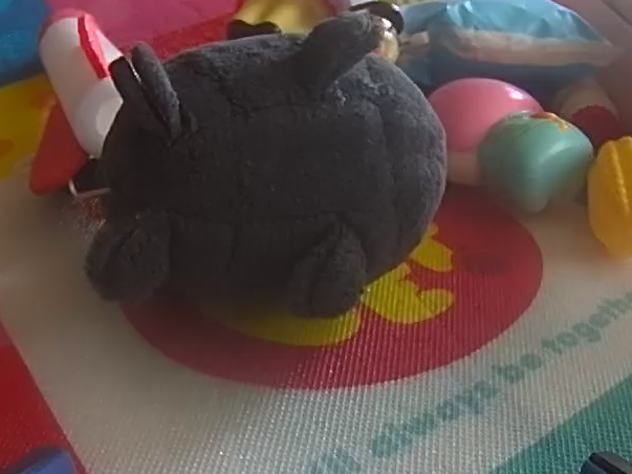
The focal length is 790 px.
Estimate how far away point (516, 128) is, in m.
0.25
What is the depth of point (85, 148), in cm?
23.0
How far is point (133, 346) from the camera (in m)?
0.19
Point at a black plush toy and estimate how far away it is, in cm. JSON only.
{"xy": [265, 169], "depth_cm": 17.5}
